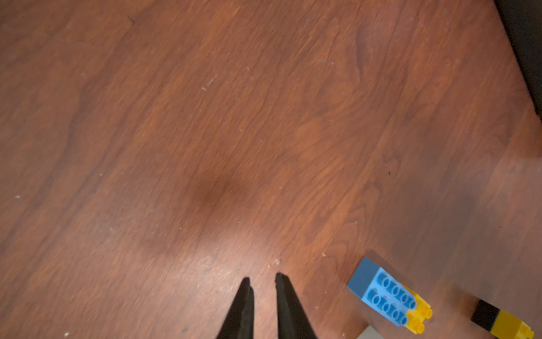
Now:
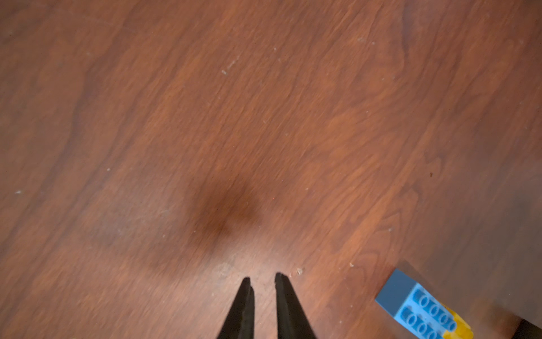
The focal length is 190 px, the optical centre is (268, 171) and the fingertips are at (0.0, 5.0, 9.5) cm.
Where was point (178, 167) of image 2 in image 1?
[165, 171]
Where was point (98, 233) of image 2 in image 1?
[92, 232]
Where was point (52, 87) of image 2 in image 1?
[50, 103]
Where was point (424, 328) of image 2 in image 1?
[388, 307]
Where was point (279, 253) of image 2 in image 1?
[257, 246]
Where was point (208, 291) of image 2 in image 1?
[194, 282]
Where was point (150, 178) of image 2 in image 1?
[139, 181]
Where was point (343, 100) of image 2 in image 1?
[309, 111]
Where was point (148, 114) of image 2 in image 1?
[137, 126]
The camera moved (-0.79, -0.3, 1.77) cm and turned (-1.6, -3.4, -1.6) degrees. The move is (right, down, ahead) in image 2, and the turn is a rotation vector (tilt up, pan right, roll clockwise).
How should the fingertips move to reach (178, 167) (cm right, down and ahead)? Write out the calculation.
In image 1: (165, 171)
Lens distortion: small
With the camera's turn undone = (165, 171) rotated by (1.6, 3.4, 1.6) degrees = (179, 163)
Parallax in y = 163 - 167 = -4 px, too small to triangulate
Estimated depth: about 10.2 cm
Right of the camera = (x - centre x) * depth / focal length = (178 - 268) * 10.2 / 190 = -4.8 cm
Down from the camera = (y - centre y) * depth / focal length = (167 - 171) * 10.2 / 190 = -0.2 cm
From the fingertips = (right, down, depth) - fingertips = (-4.8, -0.2, 10.2) - (0.0, 5.0, 9.5) = (-4.8, -5.2, 0.7) cm
Between the fingers? no
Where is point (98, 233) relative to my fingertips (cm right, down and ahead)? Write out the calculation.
In image 1: (92, 232)
Lens distortion: small
With the camera's turn undone = (92, 232) rotated by (1.6, 3.4, 1.6) degrees = (112, 219)
Parallax in x = 112 - 98 = 14 px
Pixels from centre = 112 - 268 = -156 px
Depth = (focal length * move right - pixels from centre * move ahead) / parallax = (190 * (-0.79) - (-156) * 1.77) / 14 = (-150.1 - (-276.12)) / 14 = 126.02 / 14 = 9.0 cm
Right of the camera: about -8.0 cm
Down from the camera: about 2.7 cm
From the fingertips = (right, down, depth) - fingertips = (-8.0, 2.7, 9.0) - (0.0, 5.0, 9.5) = (-8.0, -2.3, -0.5) cm
Between the fingers? no
